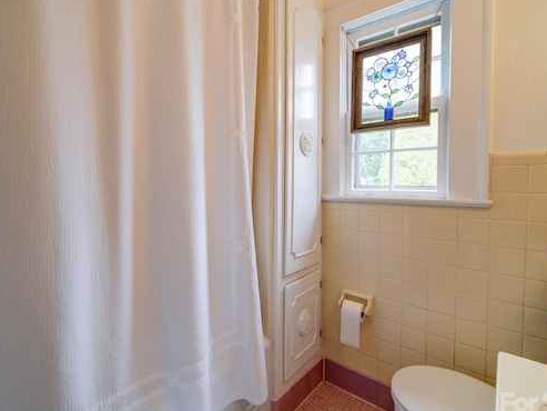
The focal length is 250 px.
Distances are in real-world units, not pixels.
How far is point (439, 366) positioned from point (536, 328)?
443mm

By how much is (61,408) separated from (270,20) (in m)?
1.61

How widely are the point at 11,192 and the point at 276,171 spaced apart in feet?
3.10

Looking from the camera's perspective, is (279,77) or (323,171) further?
(323,171)

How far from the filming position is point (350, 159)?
157 cm

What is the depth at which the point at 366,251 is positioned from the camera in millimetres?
1491

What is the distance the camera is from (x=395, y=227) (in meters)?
1.39

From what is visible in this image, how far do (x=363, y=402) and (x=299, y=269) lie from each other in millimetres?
848

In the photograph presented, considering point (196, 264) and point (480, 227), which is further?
point (480, 227)

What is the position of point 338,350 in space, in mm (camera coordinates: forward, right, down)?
(1632, 388, 872)

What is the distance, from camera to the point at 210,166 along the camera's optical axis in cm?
103

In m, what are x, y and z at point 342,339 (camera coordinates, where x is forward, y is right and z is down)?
(1.49, 0.37, 0.74)

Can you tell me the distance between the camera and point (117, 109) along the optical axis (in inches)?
28.4

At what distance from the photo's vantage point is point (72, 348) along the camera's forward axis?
0.66m

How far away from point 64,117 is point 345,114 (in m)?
1.38

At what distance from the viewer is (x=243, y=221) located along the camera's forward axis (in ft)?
3.57

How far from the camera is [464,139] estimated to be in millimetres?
1196

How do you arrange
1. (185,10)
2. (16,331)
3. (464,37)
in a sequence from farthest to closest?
(464,37)
(185,10)
(16,331)

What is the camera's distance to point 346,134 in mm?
1560

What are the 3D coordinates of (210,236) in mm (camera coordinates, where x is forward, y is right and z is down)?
(1055, -269, 122)

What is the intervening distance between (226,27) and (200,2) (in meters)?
0.14

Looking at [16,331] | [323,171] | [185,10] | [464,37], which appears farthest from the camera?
[323,171]
